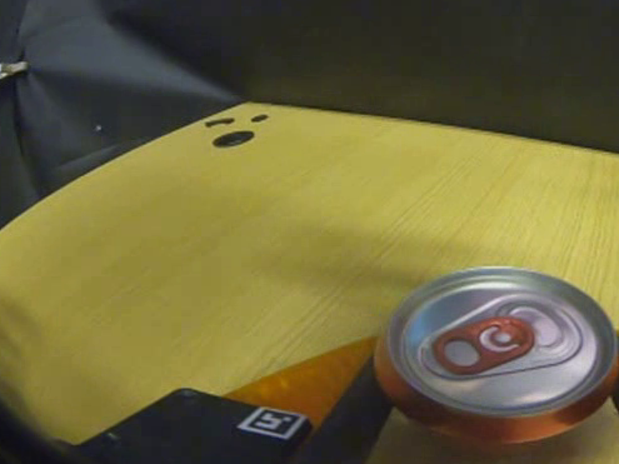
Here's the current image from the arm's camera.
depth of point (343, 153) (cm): 38.8
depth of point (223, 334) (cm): 21.6
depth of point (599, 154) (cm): 31.0
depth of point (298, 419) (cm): 8.7
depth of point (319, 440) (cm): 8.1
